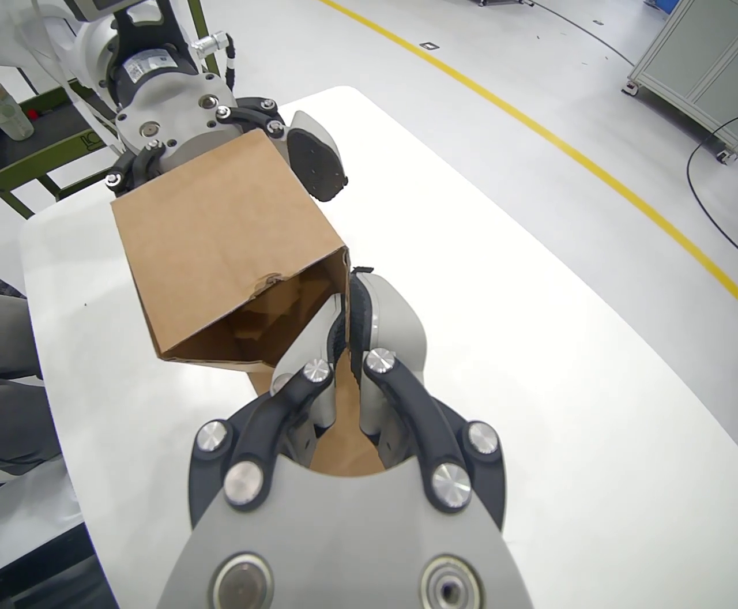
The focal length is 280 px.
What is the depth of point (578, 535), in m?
0.233
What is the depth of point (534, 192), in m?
1.342
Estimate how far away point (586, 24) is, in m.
2.725
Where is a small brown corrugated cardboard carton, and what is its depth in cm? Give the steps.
Pixel: (234, 256)
Endpoints: (143, 309), (325, 217)
Size in the image = sqrt((325 - 143)**2 + (309 - 217)**2) = 204 px
Actual size ~ 7.5 cm
Distance from the camera = focal length * actual size / size in the image = 280 * 7.5 / 204 = 10.3 cm
